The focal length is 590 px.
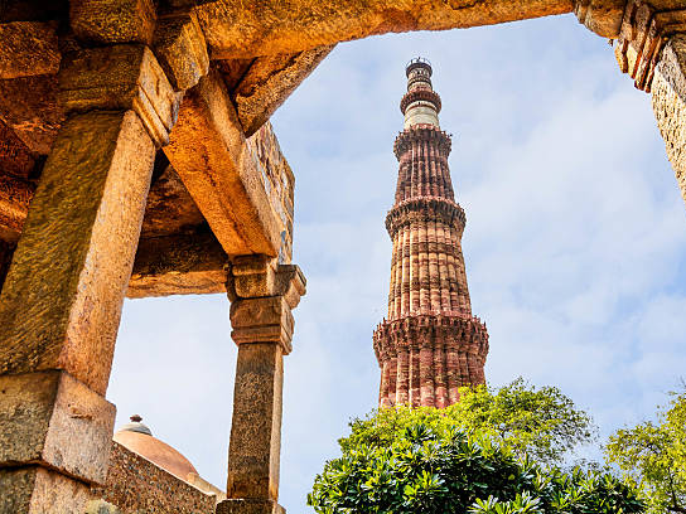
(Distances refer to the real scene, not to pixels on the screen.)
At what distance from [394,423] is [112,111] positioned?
537 inches

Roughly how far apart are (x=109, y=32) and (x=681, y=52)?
2071 mm

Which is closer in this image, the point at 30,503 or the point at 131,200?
the point at 30,503

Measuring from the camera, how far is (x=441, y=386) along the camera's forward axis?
1812 cm

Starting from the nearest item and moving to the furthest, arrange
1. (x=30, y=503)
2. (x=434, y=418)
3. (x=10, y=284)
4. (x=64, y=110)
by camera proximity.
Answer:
(x=30, y=503), (x=10, y=284), (x=64, y=110), (x=434, y=418)

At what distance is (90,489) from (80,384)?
0.30m

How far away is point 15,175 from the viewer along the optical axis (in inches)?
156

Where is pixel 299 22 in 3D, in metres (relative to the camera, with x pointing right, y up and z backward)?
(-0.18, 0.96, -2.42)

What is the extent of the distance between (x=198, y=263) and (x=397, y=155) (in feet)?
75.3

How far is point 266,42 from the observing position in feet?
8.14

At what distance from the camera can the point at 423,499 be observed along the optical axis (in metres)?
4.53

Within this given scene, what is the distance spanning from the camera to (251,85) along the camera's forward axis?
3.09 meters

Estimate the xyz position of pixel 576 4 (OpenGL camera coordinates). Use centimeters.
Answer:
(92, 99, -230)

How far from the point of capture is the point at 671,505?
9.91 m

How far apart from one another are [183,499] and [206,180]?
15.4 feet

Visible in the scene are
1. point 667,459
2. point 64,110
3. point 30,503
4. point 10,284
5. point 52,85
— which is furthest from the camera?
point 667,459

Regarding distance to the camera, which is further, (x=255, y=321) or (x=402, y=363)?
(x=402, y=363)

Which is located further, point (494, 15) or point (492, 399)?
point (492, 399)

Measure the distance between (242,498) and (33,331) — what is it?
6.43 ft

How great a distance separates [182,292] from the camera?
449 cm

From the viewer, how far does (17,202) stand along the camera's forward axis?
3962 mm

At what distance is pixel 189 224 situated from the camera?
433cm

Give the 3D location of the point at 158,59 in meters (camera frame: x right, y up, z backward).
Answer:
(-0.72, 0.77, -2.30)
